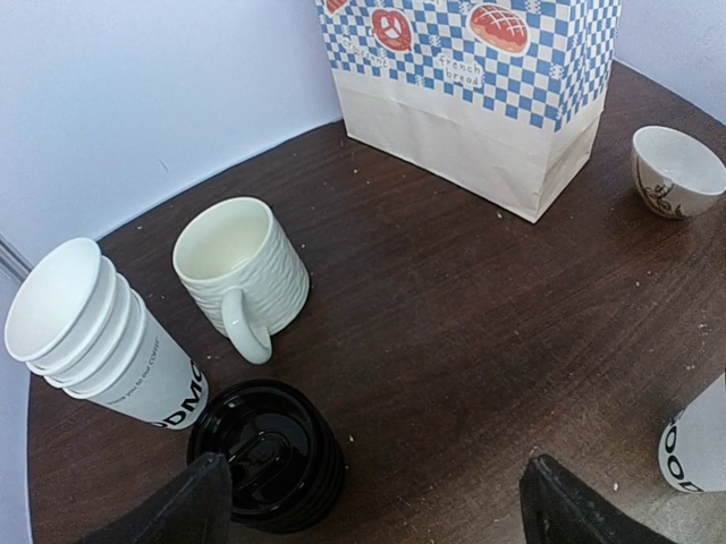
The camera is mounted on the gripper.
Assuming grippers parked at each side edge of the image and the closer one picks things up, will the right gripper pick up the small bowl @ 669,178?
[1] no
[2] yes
2
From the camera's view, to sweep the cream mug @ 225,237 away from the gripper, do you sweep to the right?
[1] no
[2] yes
1
